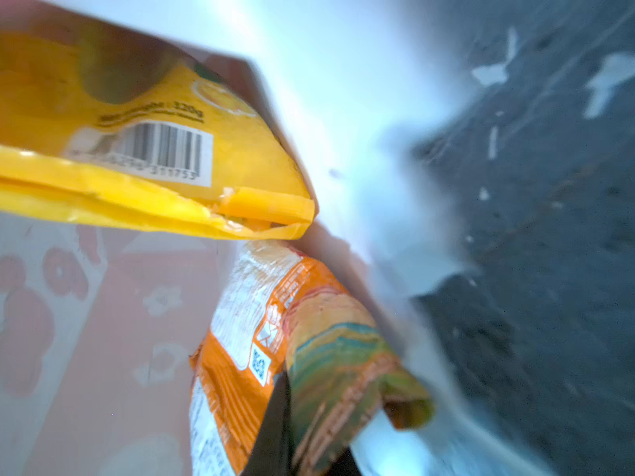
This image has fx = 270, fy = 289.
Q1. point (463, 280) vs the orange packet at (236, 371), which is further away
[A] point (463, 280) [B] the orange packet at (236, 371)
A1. B

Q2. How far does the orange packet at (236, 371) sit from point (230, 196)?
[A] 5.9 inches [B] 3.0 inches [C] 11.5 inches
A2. B

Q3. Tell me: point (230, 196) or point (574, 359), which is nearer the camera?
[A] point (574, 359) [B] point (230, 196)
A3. A

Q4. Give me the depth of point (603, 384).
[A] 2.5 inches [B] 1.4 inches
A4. A

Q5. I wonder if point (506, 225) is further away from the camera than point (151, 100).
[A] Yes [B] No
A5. B

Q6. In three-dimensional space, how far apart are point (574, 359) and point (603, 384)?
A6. 0.2 inches.

